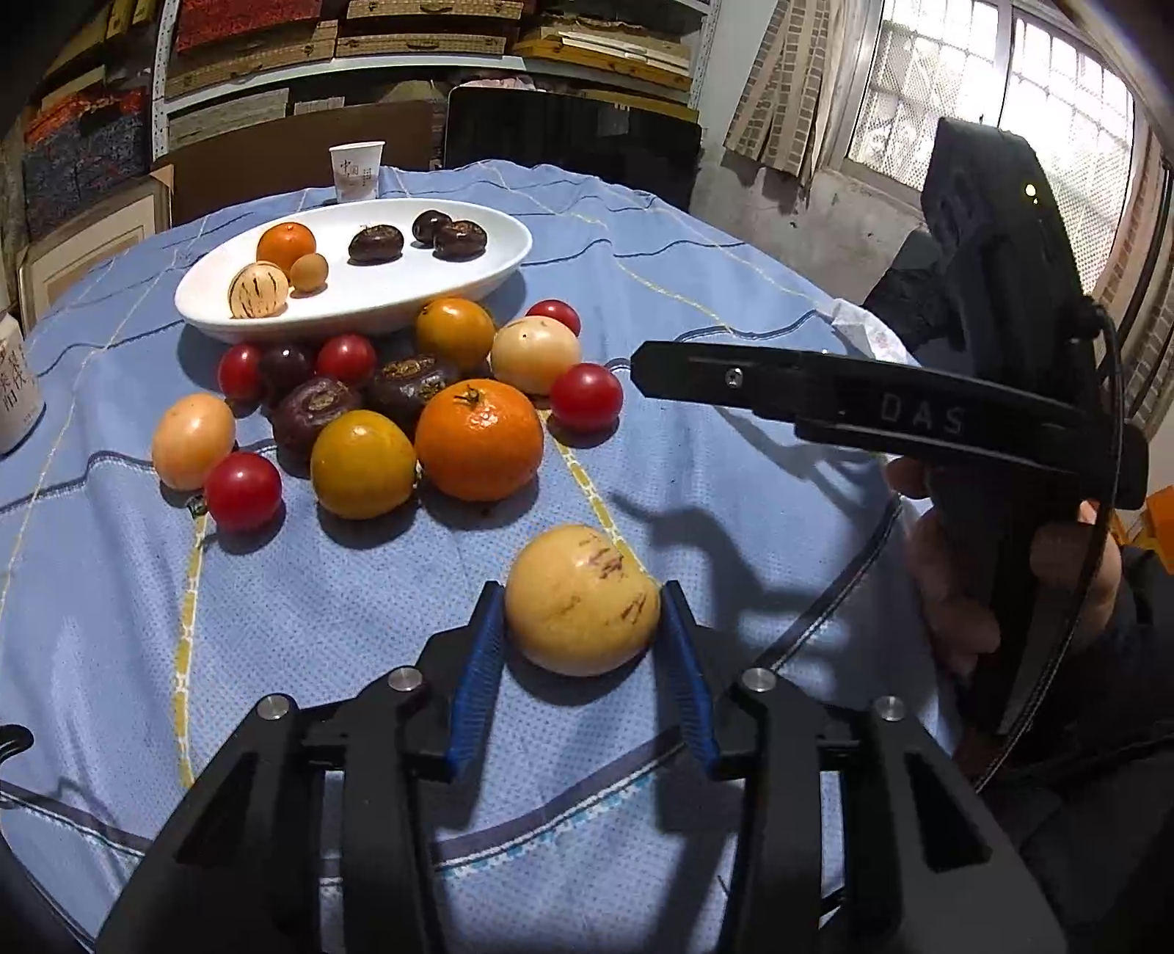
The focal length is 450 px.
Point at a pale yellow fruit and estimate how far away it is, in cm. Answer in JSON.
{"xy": [580, 607], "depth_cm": 10.4}
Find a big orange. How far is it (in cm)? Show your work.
Position in the image: (478, 435)
Edges: (415, 440), (543, 440)
Span in pixels = 543 - 415 = 128 px
True span: about 4.3 cm
Distance = focal length * true span / span in pixels = 450 * 4.3 / 128 = 15.1 cm
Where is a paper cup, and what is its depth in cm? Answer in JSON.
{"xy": [352, 160], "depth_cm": 38.9}
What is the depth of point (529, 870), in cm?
7.9
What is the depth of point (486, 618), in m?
0.10
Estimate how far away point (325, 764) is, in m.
0.06
